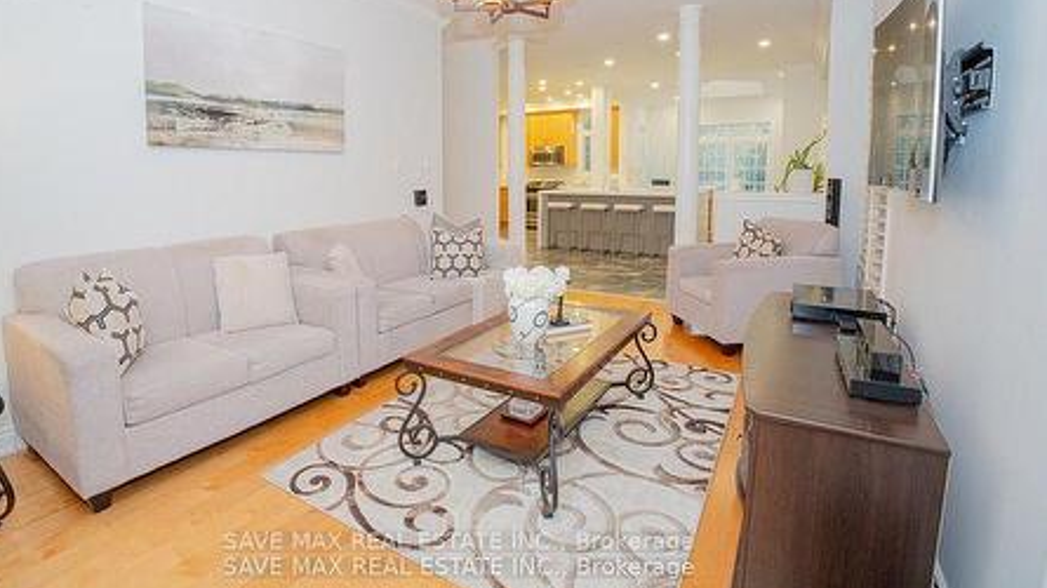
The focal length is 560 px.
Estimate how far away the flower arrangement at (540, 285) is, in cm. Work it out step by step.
Edge pixels: (502, 279), (570, 279)
Real span ≈ 30.1 cm
Span in pixels = 570 - 502 = 68 px
Distance = focal length * real span / span in pixels = 560 * 30.1 / 68 = 247.9 cm
